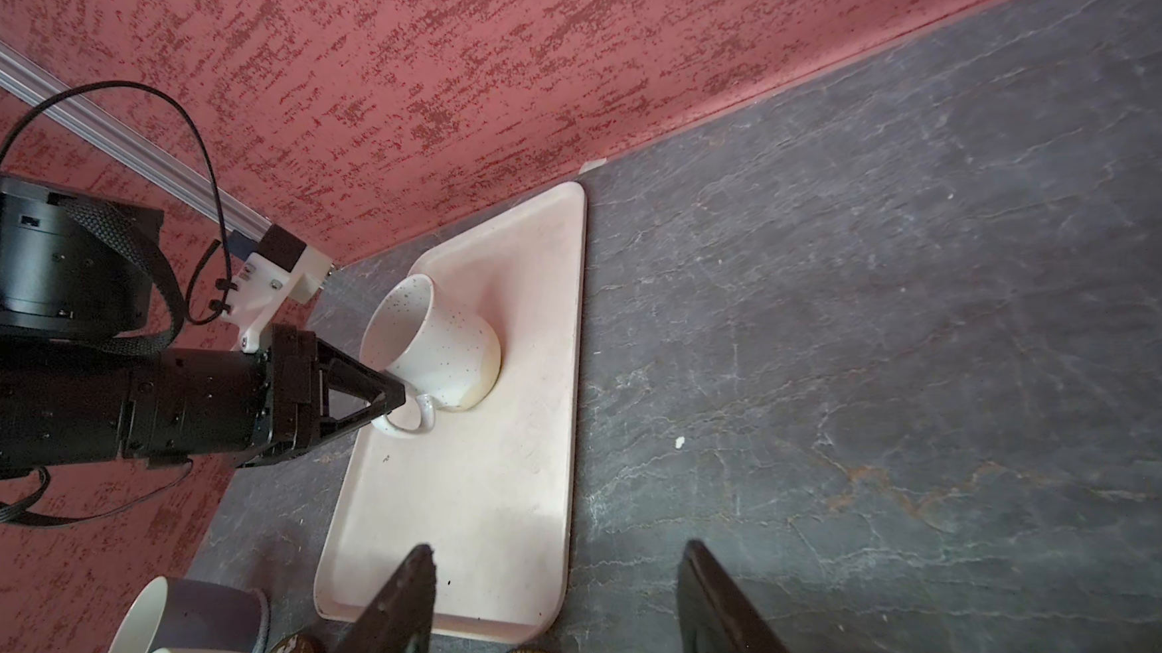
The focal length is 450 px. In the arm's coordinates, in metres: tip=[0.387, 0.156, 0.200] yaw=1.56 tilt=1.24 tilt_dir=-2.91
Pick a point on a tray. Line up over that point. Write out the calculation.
Tray: at (467, 489)
Spot straight below the gripper: (774, 647)
Gap right in the picture ~ -0.204 m
Gap up in the picture ~ 0.113 m
Picture right, in the arm's axes = (cos(yaw), sin(yaw)) = (cos(1.56), sin(1.56)) = (0.011, 1.000)
Picture up, in the arm's axes = (-sin(yaw), cos(yaw)) = (-1.000, 0.011)
Move = gap right * picture right + gap up * picture up = -0.204 * (0.011, 1.000) + 0.113 * (-1.000, 0.011) = (-0.115, -0.203) m
Target = tip + move = (0.387, 0.156) + (-0.115, -0.203) = (0.272, -0.047) m
Length of the move = sqrt((-0.115)**2 + (-0.203)**2) = 0.233 m
Lined up to begin with (within 0.02 m)? 0.233 >= 0.02, so no
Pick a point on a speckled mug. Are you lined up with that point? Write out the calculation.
Speckled mug: at (431, 342)
Spot straight below the gripper: (774, 647)
Gap right in the picture ~ -0.174 m
Gap up in the picture ~ 0.189 m
Picture right, in the arm's axes = (cos(yaw), sin(yaw)) = (cos(1.56), sin(1.56)) = (0.011, 1.000)
Picture up, in the arm's axes = (-sin(yaw), cos(yaw)) = (-1.000, 0.011)
Move = gap right * picture right + gap up * picture up = -0.174 * (0.011, 1.000) + 0.189 * (-1.000, 0.011) = (-0.191, -0.172) m
Target = tip + move = (0.387, 0.156) + (-0.191, -0.172) = (0.196, -0.016) m
Length of the move = sqrt((-0.191)**2 + (-0.172)**2) = 0.257 m
Lined up (within 0.02 m)? 0.257 >= 0.02, so no
